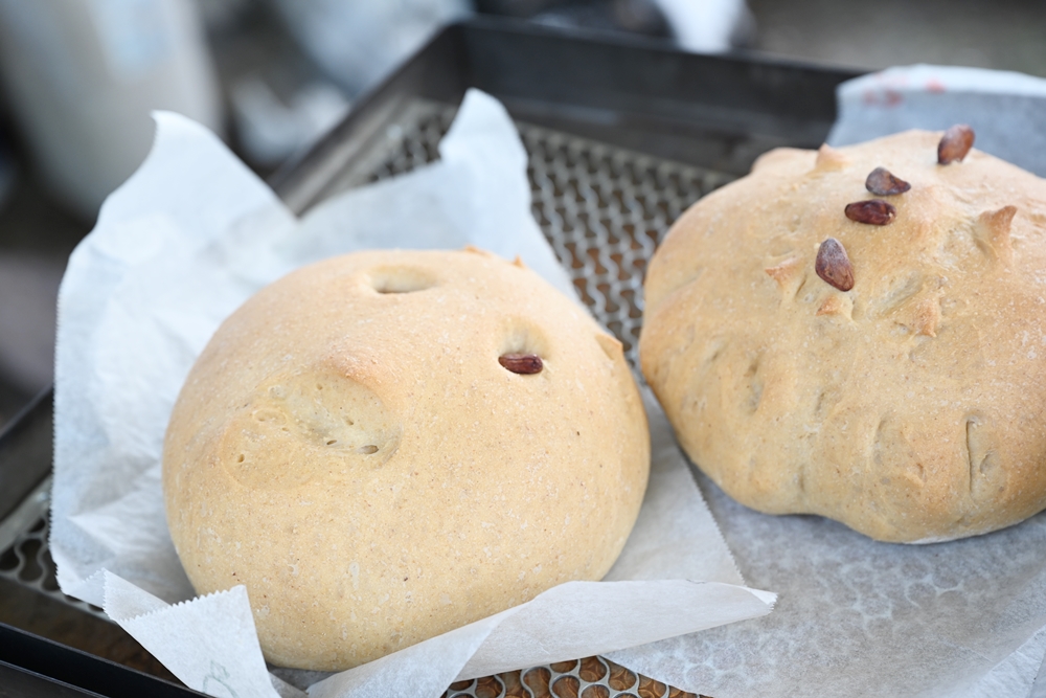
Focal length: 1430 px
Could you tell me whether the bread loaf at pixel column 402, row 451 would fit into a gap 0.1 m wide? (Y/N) N.
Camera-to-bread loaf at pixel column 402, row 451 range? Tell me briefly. Roughly 0.47 m.
